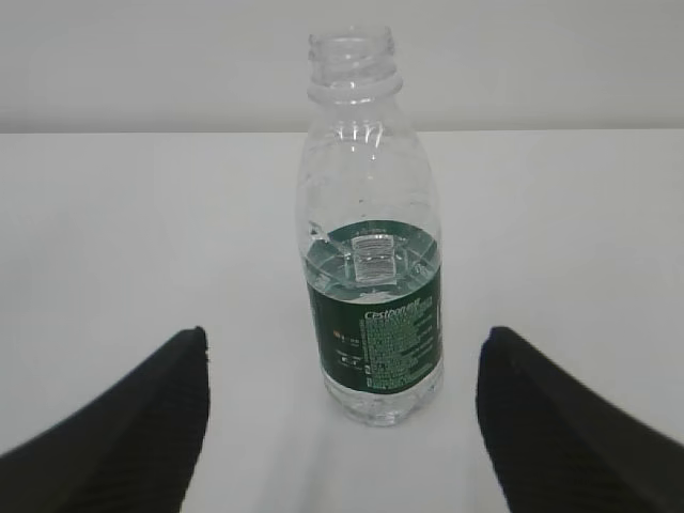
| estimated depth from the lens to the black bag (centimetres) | not visible |
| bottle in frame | YES |
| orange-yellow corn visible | NO |
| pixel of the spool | no spool visible |
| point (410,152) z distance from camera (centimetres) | 46 |
